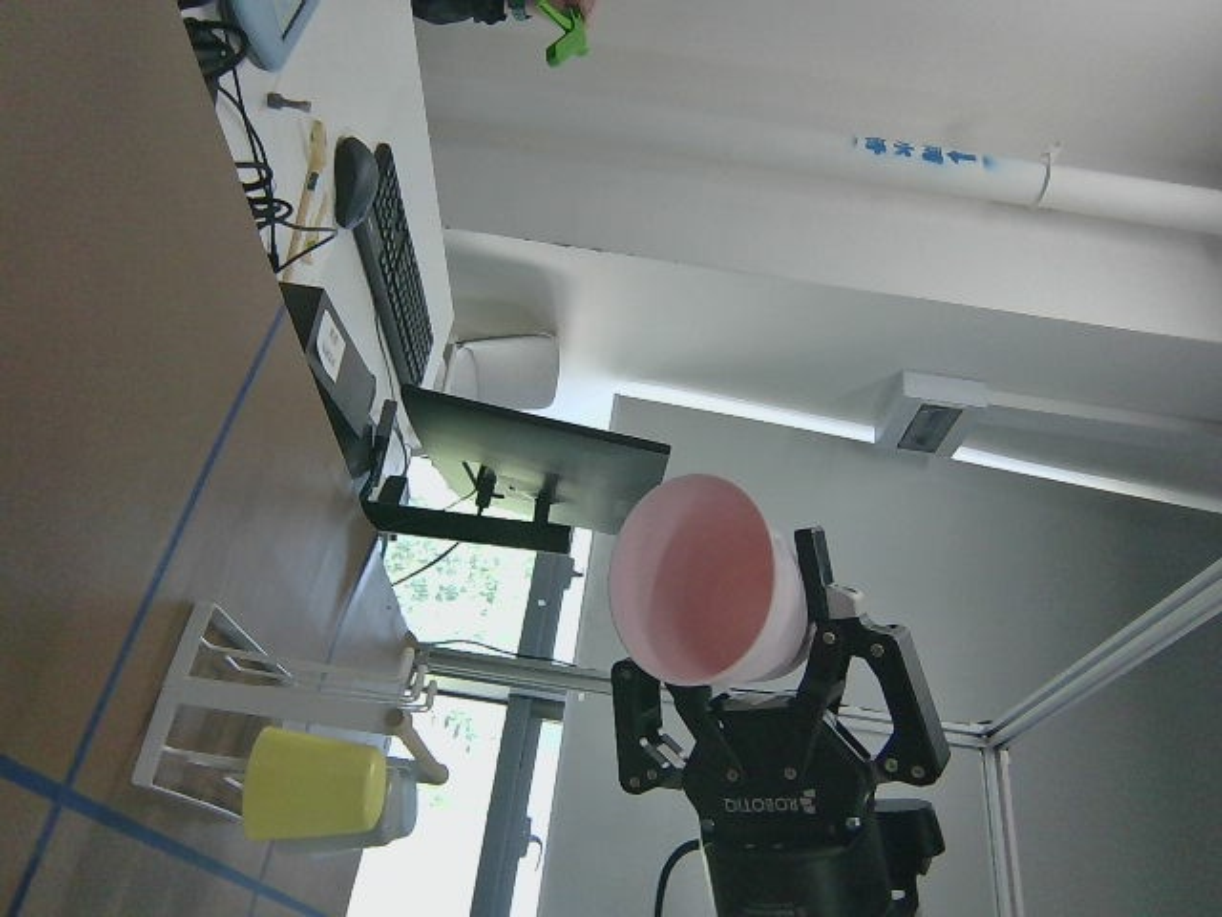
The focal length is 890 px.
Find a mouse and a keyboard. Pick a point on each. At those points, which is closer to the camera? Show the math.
Mouse: at (354, 157), depth ≈ 106.9 cm
Keyboard: at (384, 237), depth ≈ 122.9 cm
Compare the depths: 106.9 < 122.9
Answer: mouse
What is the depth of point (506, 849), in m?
2.546
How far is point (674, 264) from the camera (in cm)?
234.5
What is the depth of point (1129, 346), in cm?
236.8
